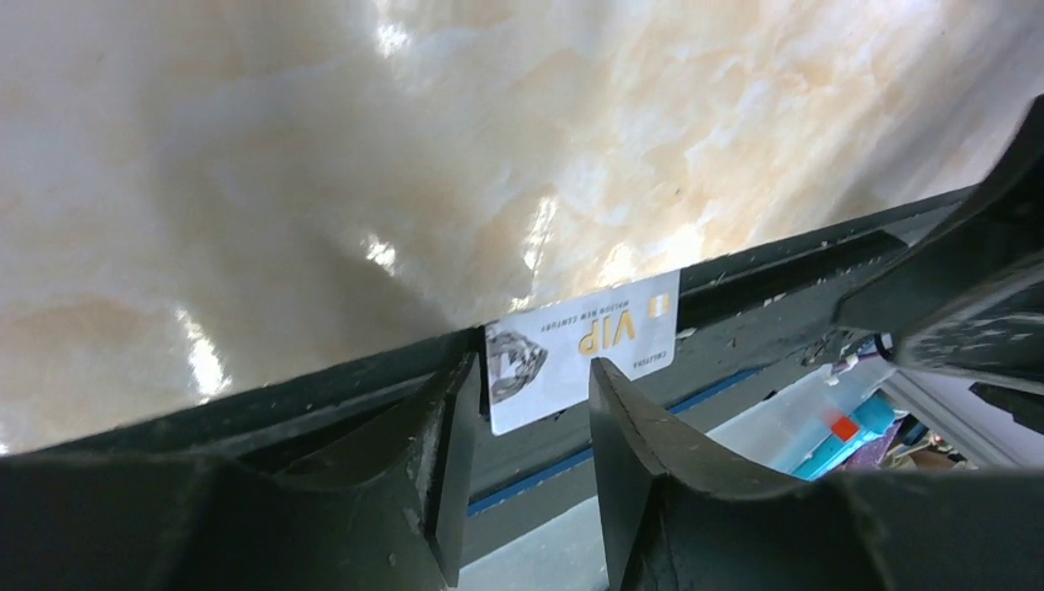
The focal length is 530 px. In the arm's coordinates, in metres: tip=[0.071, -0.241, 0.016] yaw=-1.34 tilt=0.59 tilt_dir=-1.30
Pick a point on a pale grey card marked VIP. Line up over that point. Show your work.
Pale grey card marked VIP: at (614, 325)
Going straight down, the gripper lands at: (500, 326)
Error right in the picture ≈ 0.043 m
Error up in the picture ≈ -0.023 m
Picture right, in the arm's axes = (cos(yaw), sin(yaw)) = (cos(-1.34), sin(-1.34)) = (0.229, -0.973)
Picture up, in the arm's axes = (-sin(yaw), cos(yaw)) = (0.973, 0.229)
Move = error right × picture right + error up × picture up = 0.043 × (0.229, -0.973) + (-0.023) × (0.973, 0.229) = (-0.013, -0.047) m
Target = tip + move = (0.071, -0.241) + (-0.013, -0.047) = (0.058, -0.288) m
Distance to move = √((-0.013)² + (-0.047)²) = 0.049 m
Lined up already (within 0.02 m)? 0.049 ≥ 0.02, so no
